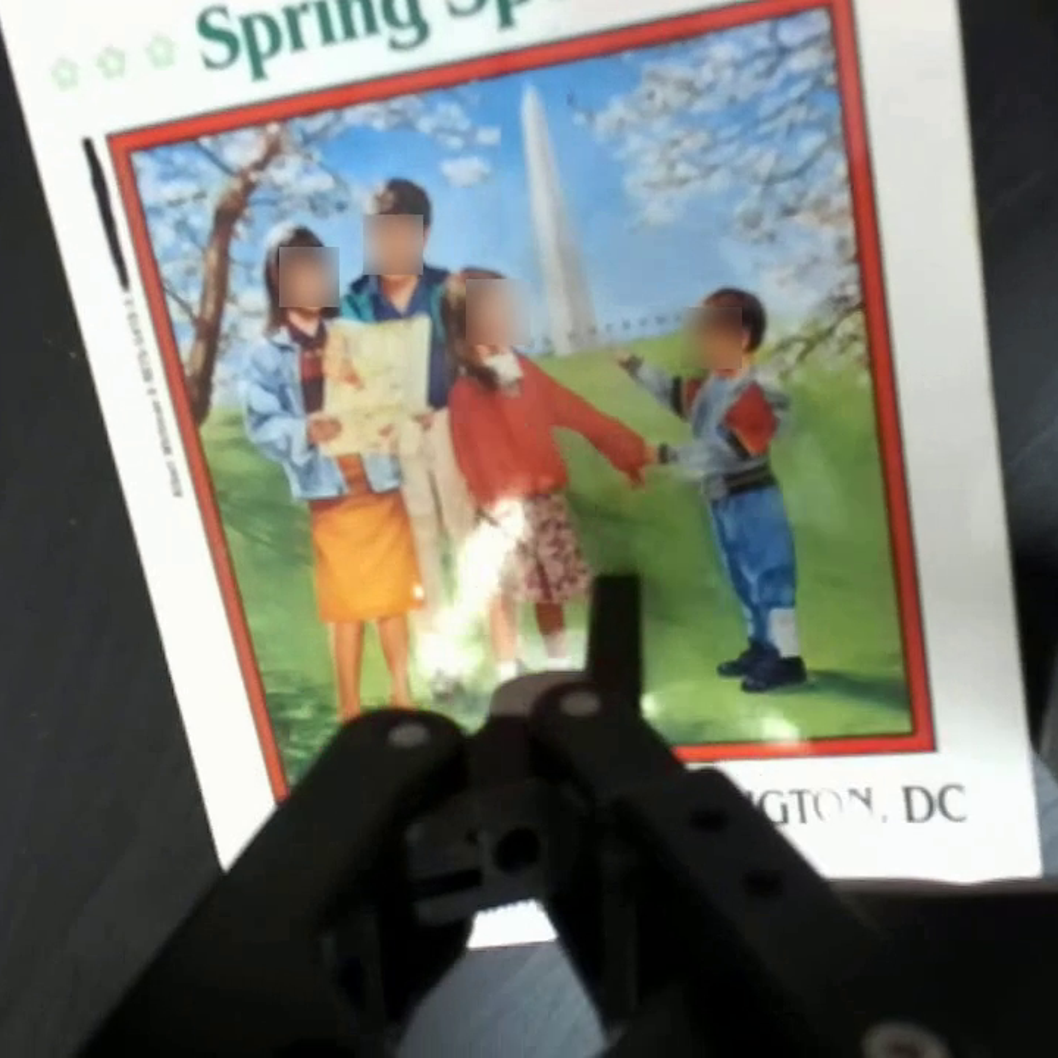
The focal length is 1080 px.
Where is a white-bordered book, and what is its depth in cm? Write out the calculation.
Position in the image: (641, 185)
Edge pixels: (112, 440), (995, 440)
Apparent span = 995 - 112 = 883 px
True span ~ 14.3 cm
Distance from the camera = focal length * true span / apparent span = 1080 * 14.3 / 883 = 17.5 cm
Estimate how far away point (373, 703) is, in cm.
18.5
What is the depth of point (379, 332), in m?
0.170
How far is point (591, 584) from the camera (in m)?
0.163
